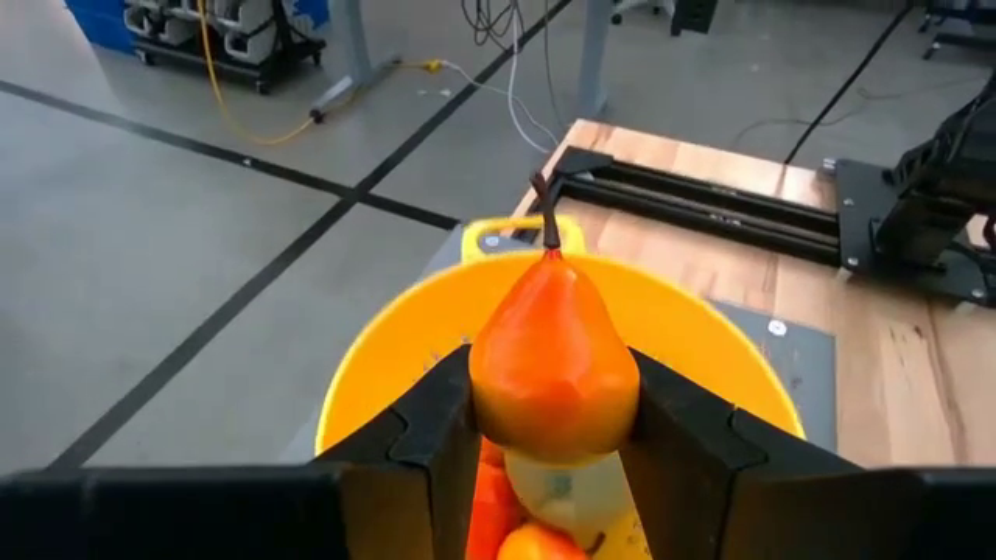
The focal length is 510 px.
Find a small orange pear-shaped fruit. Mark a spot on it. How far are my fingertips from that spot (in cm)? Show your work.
Where the fingertips would meet: at (548, 372), depth ≈ 11.0 cm
Small orange pear-shaped fruit: at (554, 374), depth ≈ 7.6 cm
Forward = object depth - fingertip depth = 7.6 - 11.0 = -3.4 cm
Right of the fingertips ≈ -0.2 cm
Down from the fingertips ≈ -0.6 cm
Total distance = √(forward² + right² + down²) = √((-3.4)² + (-0.2)² + (-0.6)²) = 3.5 cm
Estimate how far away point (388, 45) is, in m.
2.892
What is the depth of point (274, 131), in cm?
228.7
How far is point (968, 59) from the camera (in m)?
2.912
